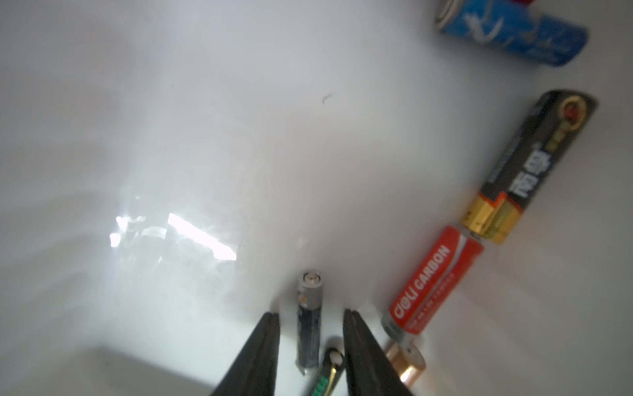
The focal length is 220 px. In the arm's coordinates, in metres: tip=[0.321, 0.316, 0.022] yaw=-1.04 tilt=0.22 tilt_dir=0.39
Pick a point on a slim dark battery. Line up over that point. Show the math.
Slim dark battery: at (308, 325)
Going straight down, the gripper lands at: (313, 323)
Error right in the image ≈ -0.002 m
Error up in the image ≈ 0.004 m
Image right, in the arm's axes = (cos(yaw), sin(yaw)) = (cos(-1.04), sin(-1.04)) = (0.506, -0.862)
Image up, in the arm's axes = (-sin(yaw), cos(yaw)) = (0.862, 0.506)
Move = error right × image right + error up × image up = -0.002 × (0.506, -0.862) + 0.004 × (0.862, 0.506) = (0.002, 0.004) m
New position = tip + move = (0.321, 0.316) + (0.002, 0.004) = (0.323, 0.320) m
Distance to move = √(0.002² + 0.004²) = 0.004 m
Lined up before the move (within 0.02 m)? 0.004 < 0.02, so yes
